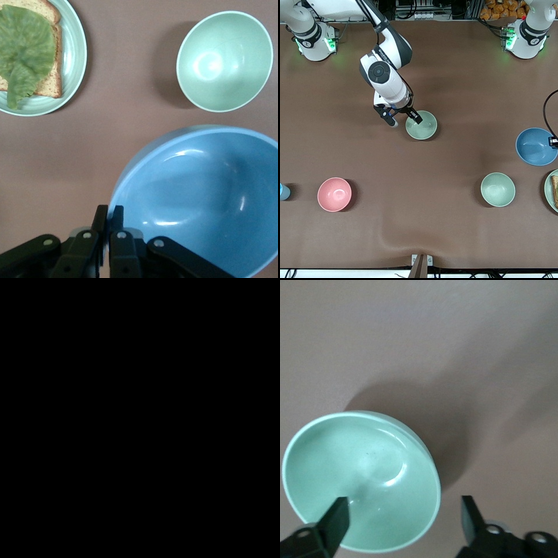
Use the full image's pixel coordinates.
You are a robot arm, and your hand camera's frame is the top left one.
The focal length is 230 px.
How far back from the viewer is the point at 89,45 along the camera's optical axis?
35.1cm

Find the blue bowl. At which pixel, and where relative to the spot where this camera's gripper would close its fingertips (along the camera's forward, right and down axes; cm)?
(209, 196), offset (3.8, 8.3, -1.4)

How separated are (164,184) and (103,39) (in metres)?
0.262

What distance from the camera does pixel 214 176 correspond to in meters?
0.194

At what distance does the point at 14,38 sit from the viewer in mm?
314

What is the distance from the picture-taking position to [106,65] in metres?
0.362

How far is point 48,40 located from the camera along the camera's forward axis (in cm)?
31.6

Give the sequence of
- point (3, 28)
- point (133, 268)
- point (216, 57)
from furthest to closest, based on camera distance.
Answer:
point (216, 57) > point (3, 28) > point (133, 268)

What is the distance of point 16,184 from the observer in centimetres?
40.9

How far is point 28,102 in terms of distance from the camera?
0.358m

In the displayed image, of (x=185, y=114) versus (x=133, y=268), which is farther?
(x=185, y=114)

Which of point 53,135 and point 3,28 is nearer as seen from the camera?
point 3,28

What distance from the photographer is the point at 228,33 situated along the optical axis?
0.343 metres

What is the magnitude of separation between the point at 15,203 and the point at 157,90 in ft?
1.129

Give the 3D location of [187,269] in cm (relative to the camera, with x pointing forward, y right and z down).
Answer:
(9.3, 2.0, 5.4)

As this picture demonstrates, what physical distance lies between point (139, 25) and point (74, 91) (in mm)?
143

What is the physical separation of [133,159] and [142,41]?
0.268 metres

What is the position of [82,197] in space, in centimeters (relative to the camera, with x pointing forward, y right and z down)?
(42.5, -10.8, 11.3)
